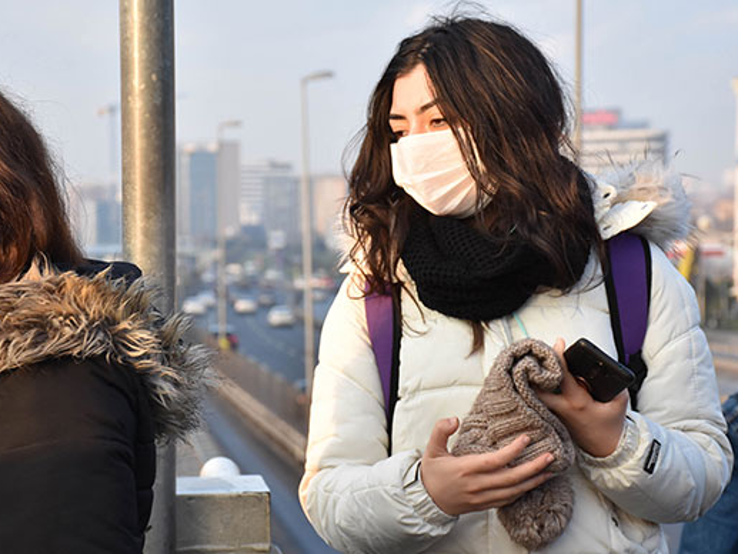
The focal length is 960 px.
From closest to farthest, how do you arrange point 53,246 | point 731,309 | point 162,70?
point 53,246 → point 162,70 → point 731,309

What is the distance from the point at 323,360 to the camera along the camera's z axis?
79.5 inches

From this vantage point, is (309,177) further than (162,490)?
Yes

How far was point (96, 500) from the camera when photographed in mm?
1343

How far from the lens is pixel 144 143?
97.9 inches

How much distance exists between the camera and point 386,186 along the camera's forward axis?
2211mm

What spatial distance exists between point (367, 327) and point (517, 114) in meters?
0.55

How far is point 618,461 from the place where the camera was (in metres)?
1.80

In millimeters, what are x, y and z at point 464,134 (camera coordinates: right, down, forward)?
(203, -301, 2041)

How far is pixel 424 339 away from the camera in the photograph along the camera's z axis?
1958 mm

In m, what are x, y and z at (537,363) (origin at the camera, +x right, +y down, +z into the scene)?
(0.30, 0.15, 1.73)

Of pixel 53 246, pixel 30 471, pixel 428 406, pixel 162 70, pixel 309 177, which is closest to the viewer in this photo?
pixel 30 471

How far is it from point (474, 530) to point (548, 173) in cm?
75

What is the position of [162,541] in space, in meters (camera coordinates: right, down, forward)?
(-0.58, 0.74, 2.68)

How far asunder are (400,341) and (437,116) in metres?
0.50

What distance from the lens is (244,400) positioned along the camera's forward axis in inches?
1536

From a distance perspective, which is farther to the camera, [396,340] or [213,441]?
[213,441]

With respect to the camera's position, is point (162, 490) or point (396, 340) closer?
point (396, 340)

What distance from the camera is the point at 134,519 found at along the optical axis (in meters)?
1.40

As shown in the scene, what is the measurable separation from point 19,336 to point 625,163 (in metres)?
1.44

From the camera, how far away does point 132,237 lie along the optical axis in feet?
8.29

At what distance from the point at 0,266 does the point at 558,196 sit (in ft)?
3.62

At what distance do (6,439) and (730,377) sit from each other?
121 feet
